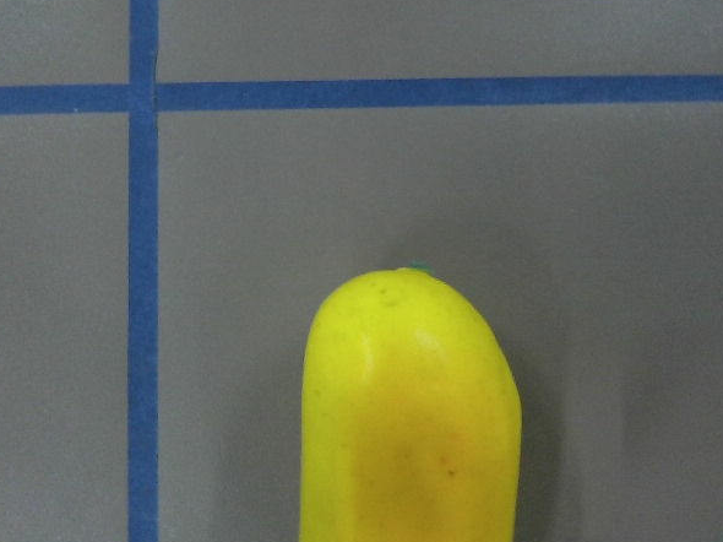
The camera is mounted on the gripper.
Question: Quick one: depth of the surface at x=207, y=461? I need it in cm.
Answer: Somewhere near 19.4 cm.

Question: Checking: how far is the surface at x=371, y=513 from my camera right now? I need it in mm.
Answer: It's about 136 mm away.

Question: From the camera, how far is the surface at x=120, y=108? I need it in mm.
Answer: 198 mm from the camera.

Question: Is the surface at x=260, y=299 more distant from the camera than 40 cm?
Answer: No

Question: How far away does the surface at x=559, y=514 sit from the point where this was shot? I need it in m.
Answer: 0.194 m, roughly.

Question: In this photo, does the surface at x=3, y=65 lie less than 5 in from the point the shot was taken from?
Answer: No

